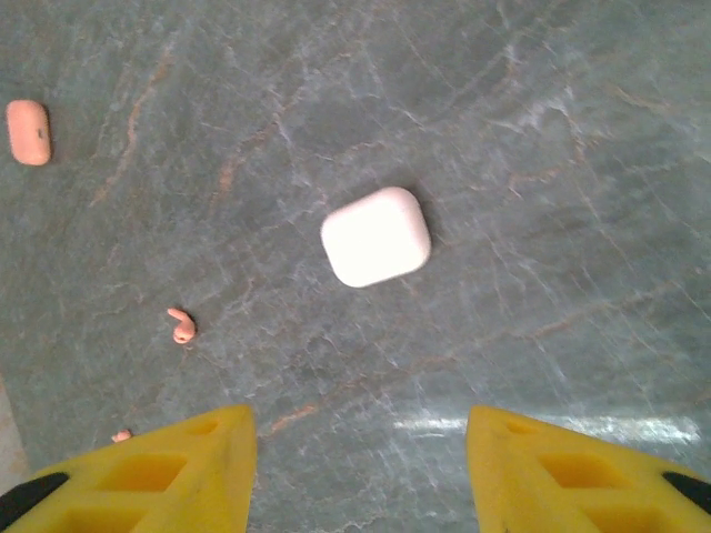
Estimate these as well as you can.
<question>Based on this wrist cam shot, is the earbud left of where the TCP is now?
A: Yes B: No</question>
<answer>A: Yes</answer>
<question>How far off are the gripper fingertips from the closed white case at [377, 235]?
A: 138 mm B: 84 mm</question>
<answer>A: 138 mm</answer>
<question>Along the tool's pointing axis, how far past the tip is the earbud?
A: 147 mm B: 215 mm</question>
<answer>B: 215 mm</answer>
